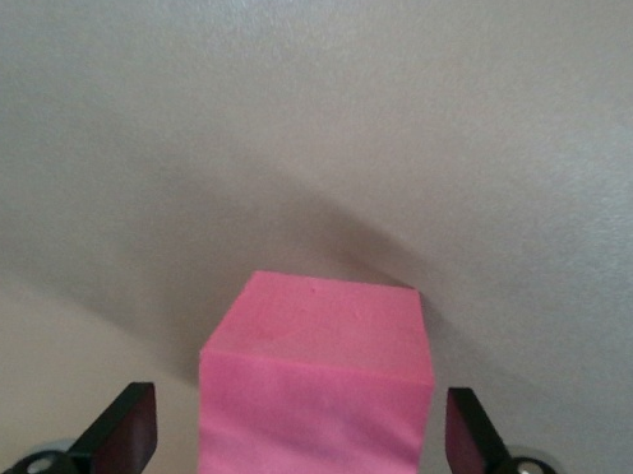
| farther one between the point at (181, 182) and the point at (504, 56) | The point at (181, 182). |
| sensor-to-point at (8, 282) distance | 201 mm. |
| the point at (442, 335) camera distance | 181 mm. |
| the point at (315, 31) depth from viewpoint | 158 mm. |
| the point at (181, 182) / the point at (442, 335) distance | 110 mm. |
